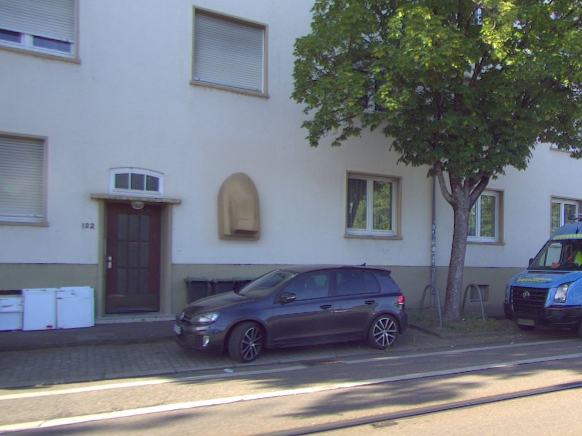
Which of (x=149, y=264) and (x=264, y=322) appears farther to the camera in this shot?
(x=149, y=264)

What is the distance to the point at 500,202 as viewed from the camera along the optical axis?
598 inches

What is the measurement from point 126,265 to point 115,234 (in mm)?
694

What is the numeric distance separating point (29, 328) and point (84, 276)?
1.33m

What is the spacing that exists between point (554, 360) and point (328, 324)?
12.1ft

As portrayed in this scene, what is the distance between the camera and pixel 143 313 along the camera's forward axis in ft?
37.3

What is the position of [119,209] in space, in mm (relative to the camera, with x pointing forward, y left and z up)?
(11689, 3656, 155)

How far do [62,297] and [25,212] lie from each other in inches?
68.7

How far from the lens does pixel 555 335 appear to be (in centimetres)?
1002

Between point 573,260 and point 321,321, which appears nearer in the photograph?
point 321,321

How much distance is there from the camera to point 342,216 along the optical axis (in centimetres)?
1309

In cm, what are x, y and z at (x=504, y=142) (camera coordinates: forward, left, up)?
(1045, -459, 158)

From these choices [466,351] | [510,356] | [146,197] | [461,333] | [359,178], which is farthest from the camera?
[359,178]

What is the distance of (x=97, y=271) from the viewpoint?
1089 cm

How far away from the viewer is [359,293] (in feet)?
28.9

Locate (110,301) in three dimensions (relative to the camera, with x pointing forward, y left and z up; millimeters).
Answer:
(11473, 3845, -1754)

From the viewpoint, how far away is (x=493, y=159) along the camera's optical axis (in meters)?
10.4

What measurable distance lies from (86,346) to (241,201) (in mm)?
5032

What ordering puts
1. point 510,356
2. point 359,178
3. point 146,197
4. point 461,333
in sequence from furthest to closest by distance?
point 359,178 > point 146,197 > point 461,333 > point 510,356

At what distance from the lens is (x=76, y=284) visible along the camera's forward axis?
35.3 ft

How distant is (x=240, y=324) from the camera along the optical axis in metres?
7.91

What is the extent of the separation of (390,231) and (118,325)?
23.7 ft
